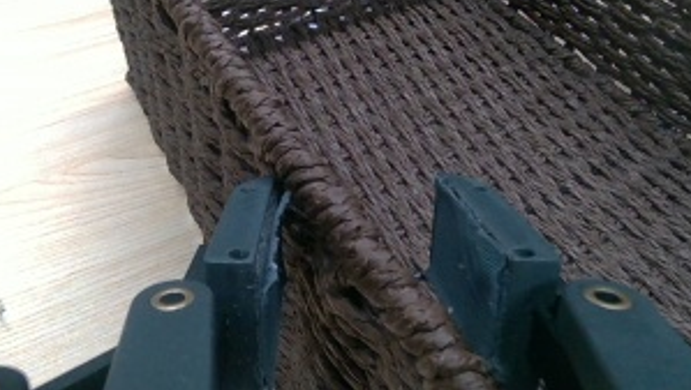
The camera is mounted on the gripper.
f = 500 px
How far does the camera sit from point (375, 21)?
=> About 32.4 centimetres.
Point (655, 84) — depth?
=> Around 28.4 centimetres.
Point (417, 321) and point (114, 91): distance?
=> Just about 26.6 centimetres.
